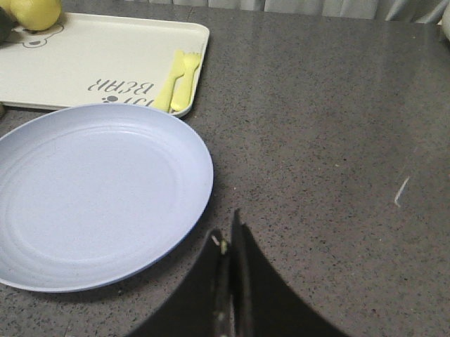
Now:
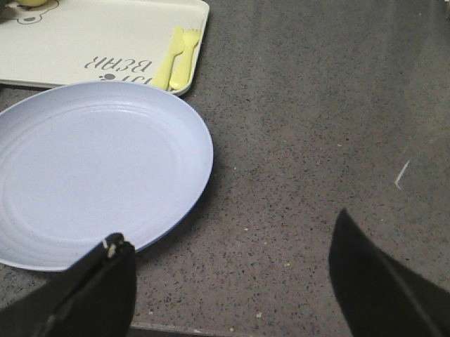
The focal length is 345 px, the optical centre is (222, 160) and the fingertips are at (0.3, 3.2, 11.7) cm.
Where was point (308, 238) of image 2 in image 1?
[307, 258]
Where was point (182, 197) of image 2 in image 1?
[182, 217]
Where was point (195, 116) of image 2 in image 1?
[195, 137]
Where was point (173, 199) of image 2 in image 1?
[173, 219]
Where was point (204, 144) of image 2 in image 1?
[204, 165]
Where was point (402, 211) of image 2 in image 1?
[400, 231]
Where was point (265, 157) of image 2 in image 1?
[264, 177]
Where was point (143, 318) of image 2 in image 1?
out of view
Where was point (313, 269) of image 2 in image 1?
[312, 289]
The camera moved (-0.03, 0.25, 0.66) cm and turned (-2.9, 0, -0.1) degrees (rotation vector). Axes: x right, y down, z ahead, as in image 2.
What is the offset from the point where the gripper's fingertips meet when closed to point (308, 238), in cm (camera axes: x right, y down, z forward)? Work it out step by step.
Match in image 1: (307, 258)
Lens distortion: small
With the camera's turn undone = (307, 258) rotated by (2.9, 0, 0.1) degrees = (306, 240)
Disparity in x = 306 - 308 = -2 px, too small to triangulate
Depth by eye ≈ 30.2 cm
Right of the camera = (x - centre x) × depth / focal length = (308 - 222) × 30.2 / 345 = 7.5 cm
Down from the camera = (y - centre y) × depth / focal length = (238 - 160) × 30.2 / 345 = 6.8 cm
From the fingertips = (right, down, depth) - fingertips = (7.5, 6.8, 30.2) - (0.3, 3.2, 11.7) = (7.2, 3.6, 18.5) cm
Is that point where the fingertips would close? no
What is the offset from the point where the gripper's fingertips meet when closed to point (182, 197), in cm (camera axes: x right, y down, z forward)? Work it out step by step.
Match in image 1: (182, 217)
Lens distortion: small
With the camera's turn undone = (182, 217) rotated by (2.9, 0, 0.1) degrees = (182, 199)
Disparity in y = 199 - 197 = 2 px, too small to triangulate
Depth by eye ≈ 31.1 cm
Right of the camera = (x - centre x) × depth / focal length = (182 - 222) × 31.1 / 345 = -3.6 cm
Down from the camera = (y - centre y) × depth / focal length = (197 - 160) × 31.1 / 345 = 3.3 cm
From the fingertips = (right, down, depth) - fingertips = (-3.6, 3.3, 31.1) - (0.3, 3.2, 11.7) = (-3.9, 0.1, 19.4) cm
Is that point where the fingertips would close? no
